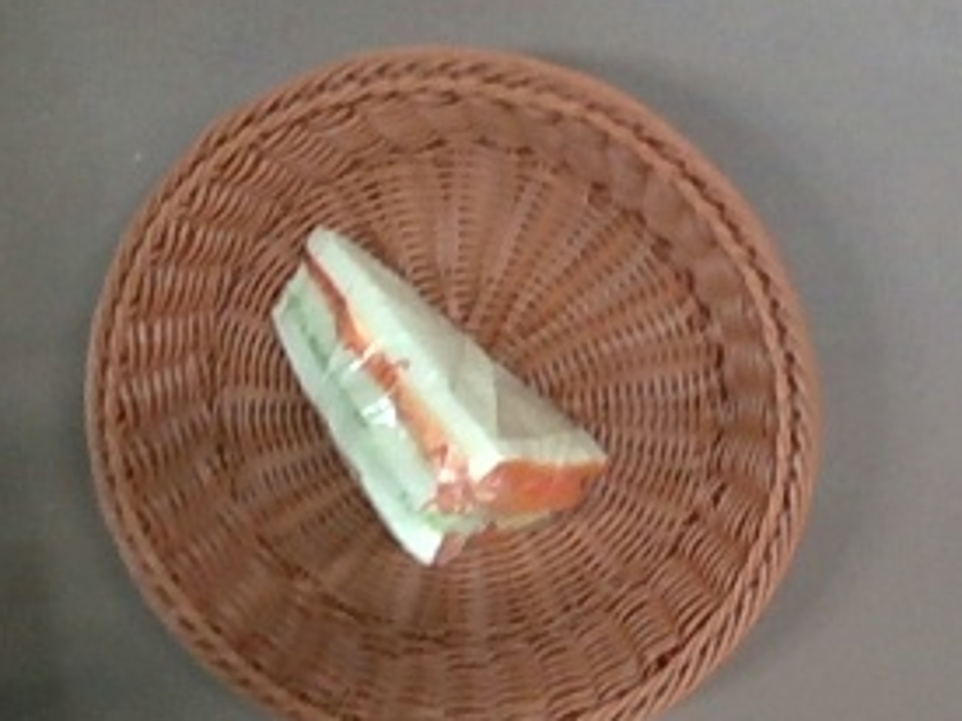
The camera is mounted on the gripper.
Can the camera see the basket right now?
yes
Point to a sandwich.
(428, 400)
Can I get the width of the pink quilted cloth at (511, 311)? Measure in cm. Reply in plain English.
I can't see the pink quilted cloth here.
